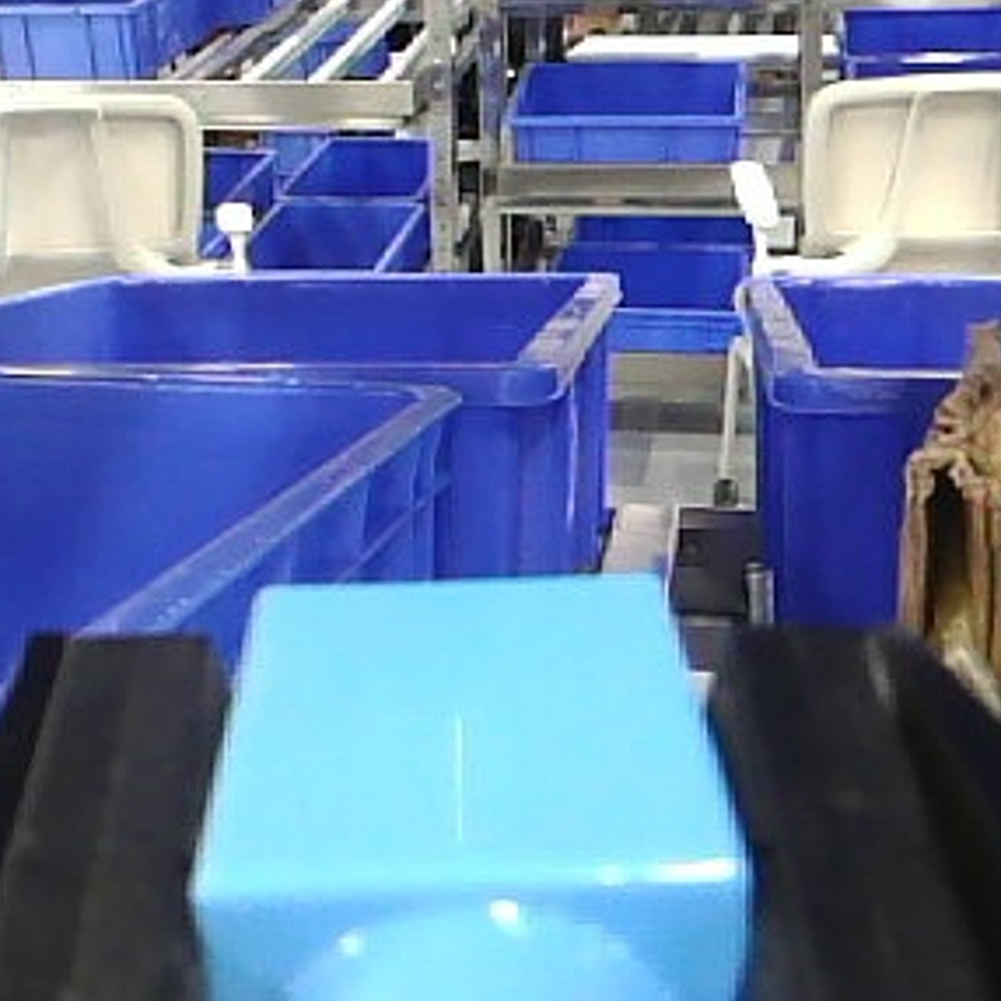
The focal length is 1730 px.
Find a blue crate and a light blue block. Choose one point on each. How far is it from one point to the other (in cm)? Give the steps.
Blue crate: at (831, 526), depth ≈ 65.4 cm
Light blue block: at (474, 869), depth ≈ 8.7 cm
Difference across the image ≈ 15.2 cm
Depth difference = 65.4 − 8.7 = 56.7 cm
Straight-line distance = √(difference across the image² + depth difference²) = √(15.2² + 56.7²) = 58.7 cm
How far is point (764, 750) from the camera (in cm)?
9.9
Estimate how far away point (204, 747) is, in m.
0.10
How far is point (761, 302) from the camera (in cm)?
85.7
